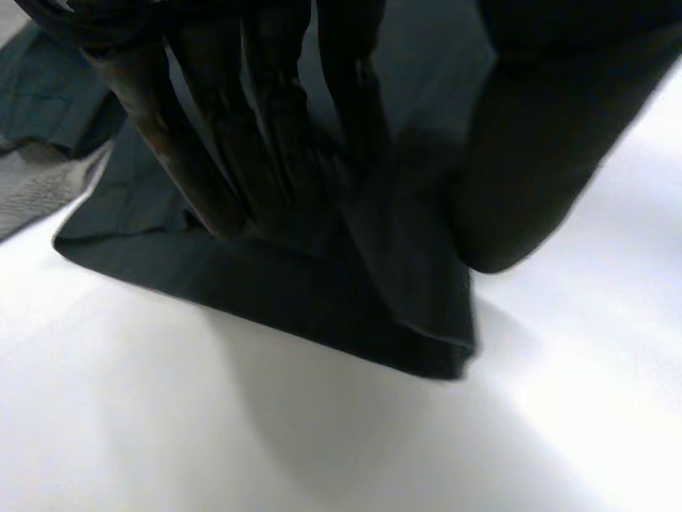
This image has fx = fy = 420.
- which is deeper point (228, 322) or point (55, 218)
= point (55, 218)
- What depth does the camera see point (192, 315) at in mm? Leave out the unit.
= 183
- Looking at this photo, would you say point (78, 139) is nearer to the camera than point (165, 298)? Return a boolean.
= False
